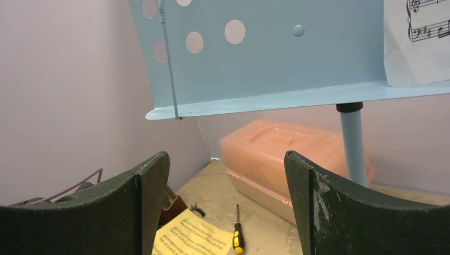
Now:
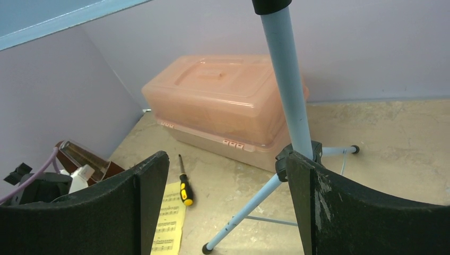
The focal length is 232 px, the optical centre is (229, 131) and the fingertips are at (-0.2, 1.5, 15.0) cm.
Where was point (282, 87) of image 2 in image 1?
[348, 155]
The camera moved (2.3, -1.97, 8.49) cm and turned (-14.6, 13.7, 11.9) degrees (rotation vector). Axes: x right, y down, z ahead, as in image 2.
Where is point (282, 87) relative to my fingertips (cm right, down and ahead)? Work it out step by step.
Same point in image 1: (348, 155)
Lens distortion: small
Corrected for the turn = (348, 155) rotated by (14.6, -13.7, -11.9) degrees = (282, 78)
Shift in y = 78 - 87 = -9 px, too small to triangulate
Depth by eye ≈ 18.6 cm
Right of the camera = (x - centre x) · depth / focal length = (282 - 229) · 18.6 / 232 = 4.2 cm
Down from the camera = (y - centre y) · depth / focal length = (87 - 131) · 18.6 / 232 = -3.5 cm
From the fingertips = (right, down, depth) - fingertips = (4.2, -3.5, 18.6) - (-0.2, 1.5, 15.0) = (4.4, -5.0, 3.6) cm
If I closed now, would that point be between the fingertips? no
